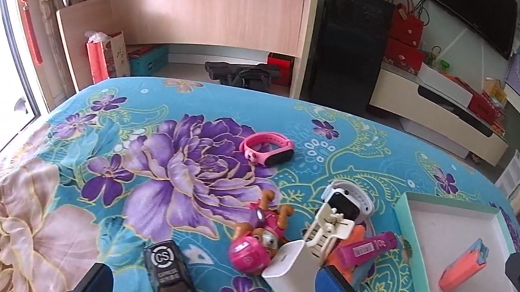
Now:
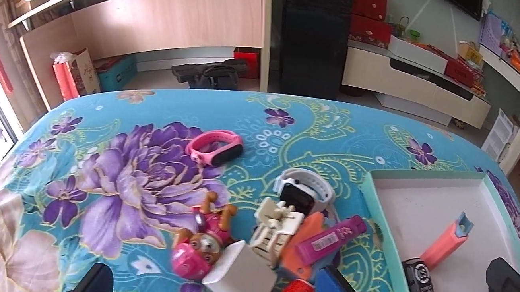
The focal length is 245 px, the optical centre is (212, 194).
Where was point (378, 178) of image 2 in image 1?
[412, 200]
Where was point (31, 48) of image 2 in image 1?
[66, 23]
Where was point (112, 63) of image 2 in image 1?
[145, 50]
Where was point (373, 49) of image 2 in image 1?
[404, 74]
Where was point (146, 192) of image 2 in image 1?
[199, 182]
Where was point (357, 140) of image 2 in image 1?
[393, 162]
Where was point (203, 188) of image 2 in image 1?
[256, 186]
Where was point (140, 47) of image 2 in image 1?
[176, 39]
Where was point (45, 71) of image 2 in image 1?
[76, 49]
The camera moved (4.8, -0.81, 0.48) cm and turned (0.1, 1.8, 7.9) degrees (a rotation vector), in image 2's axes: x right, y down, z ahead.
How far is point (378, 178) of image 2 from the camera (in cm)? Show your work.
In image 1: (412, 200)
Lens distortion: too large to triangulate
Estimated depth ≈ 23.3 cm
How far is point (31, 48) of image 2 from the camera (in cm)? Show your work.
In image 1: (66, 23)
Lens distortion: too large to triangulate
Estimated depth ≈ 86.4 cm
